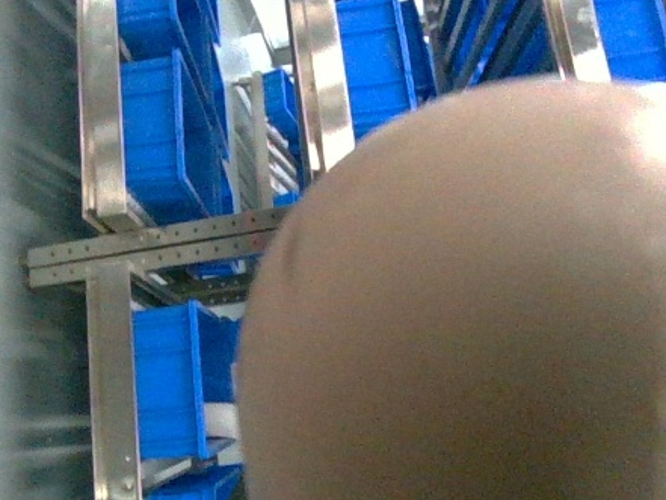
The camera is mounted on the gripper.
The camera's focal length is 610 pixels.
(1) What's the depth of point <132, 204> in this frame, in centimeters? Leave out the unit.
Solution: 154.9
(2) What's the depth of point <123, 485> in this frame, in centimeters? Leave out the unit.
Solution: 129.9
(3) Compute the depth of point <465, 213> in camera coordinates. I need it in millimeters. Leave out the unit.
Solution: 62
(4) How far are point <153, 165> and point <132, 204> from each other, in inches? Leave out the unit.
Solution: 4.6
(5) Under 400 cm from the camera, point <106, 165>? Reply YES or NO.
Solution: YES
